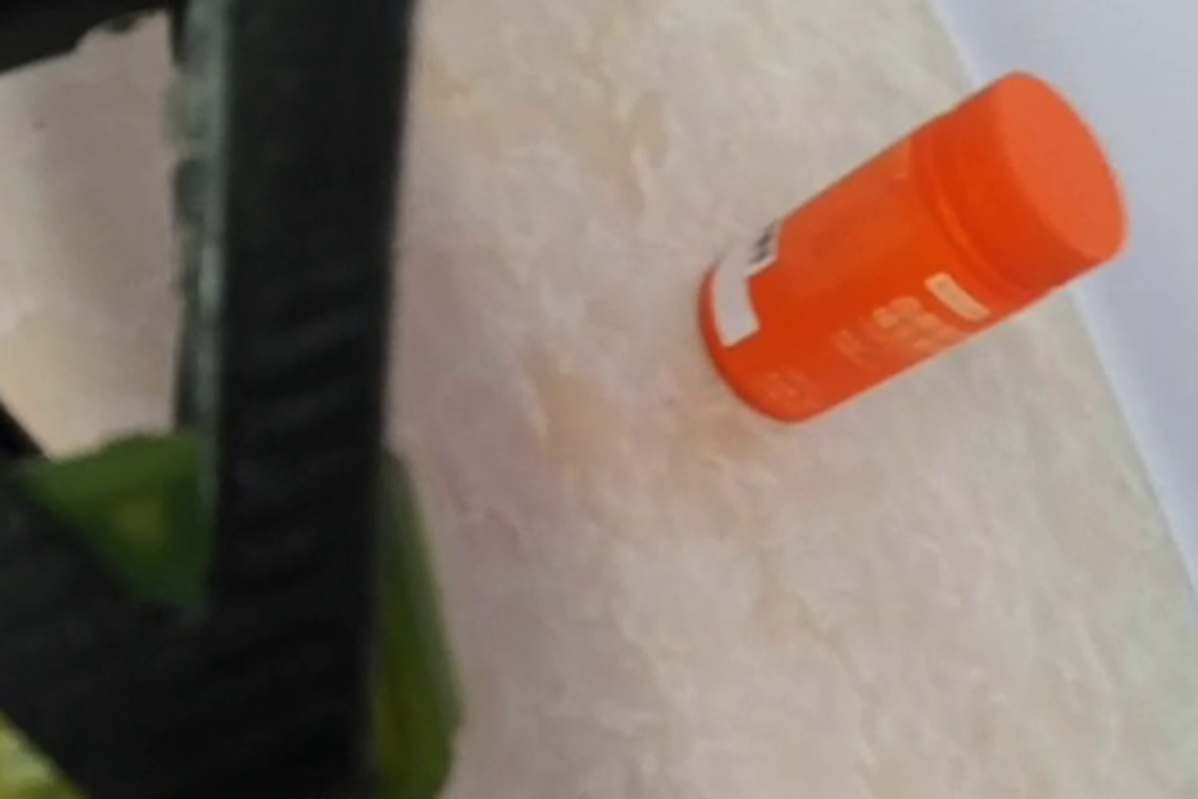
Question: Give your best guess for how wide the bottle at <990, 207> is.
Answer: 4.9 cm.

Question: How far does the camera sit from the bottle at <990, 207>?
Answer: 28.8 cm.

